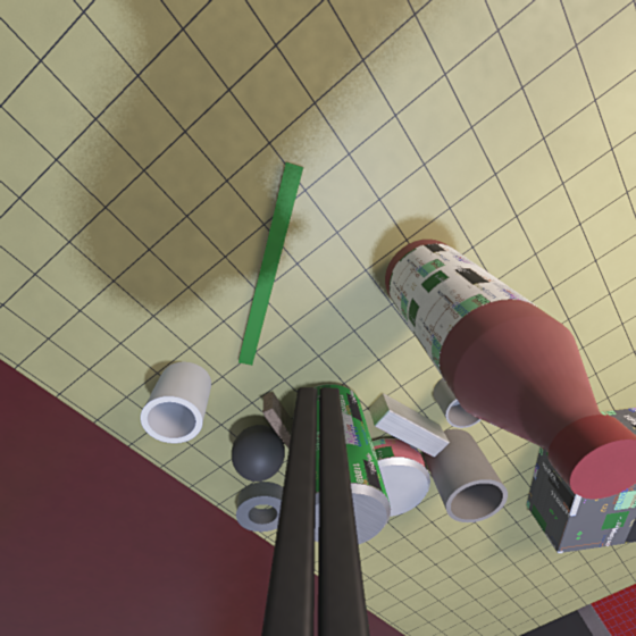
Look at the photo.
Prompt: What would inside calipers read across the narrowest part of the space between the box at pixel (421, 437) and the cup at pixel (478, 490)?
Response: 0.5cm

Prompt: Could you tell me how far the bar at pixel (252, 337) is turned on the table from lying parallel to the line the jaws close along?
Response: 74 degrees

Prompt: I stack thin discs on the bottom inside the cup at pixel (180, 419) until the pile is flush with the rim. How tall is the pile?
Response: 4.4cm

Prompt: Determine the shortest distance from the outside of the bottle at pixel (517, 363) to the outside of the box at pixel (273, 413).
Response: 14.1cm

